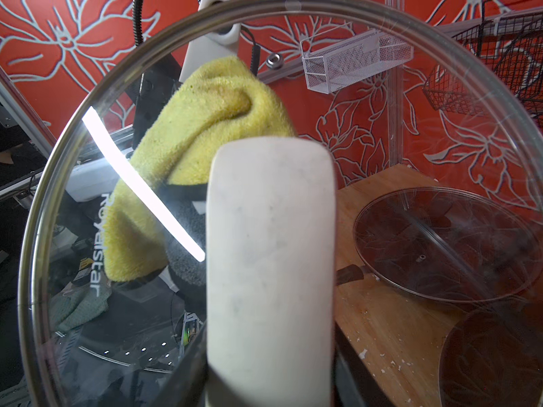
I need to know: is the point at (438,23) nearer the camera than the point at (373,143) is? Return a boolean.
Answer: True
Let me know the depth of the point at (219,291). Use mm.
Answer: 69
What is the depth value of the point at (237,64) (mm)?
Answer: 142
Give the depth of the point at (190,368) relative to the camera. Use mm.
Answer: 70
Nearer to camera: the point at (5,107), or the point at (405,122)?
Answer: point at (5,107)
